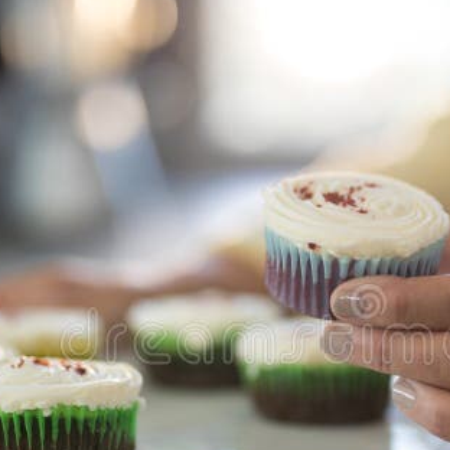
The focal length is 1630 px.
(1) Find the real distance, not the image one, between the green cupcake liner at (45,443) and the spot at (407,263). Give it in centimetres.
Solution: The Euclidean distance from the green cupcake liner at (45,443) to the spot at (407,263) measures 15.6 cm.
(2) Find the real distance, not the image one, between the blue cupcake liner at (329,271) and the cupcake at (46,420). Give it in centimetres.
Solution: The Euclidean distance from the blue cupcake liner at (329,271) to the cupcake at (46,420) measures 12.4 cm.
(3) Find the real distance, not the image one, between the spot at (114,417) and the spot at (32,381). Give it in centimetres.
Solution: The Euclidean distance from the spot at (114,417) to the spot at (32,381) measures 3.6 cm.
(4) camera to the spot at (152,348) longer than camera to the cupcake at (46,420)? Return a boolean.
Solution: true
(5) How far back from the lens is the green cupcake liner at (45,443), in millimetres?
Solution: Relative to the camera, the green cupcake liner at (45,443) sits at a depth of 626 mm.
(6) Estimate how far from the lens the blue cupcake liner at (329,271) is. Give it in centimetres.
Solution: In this image, the depth of the blue cupcake liner at (329,271) is roughly 63.9 cm.
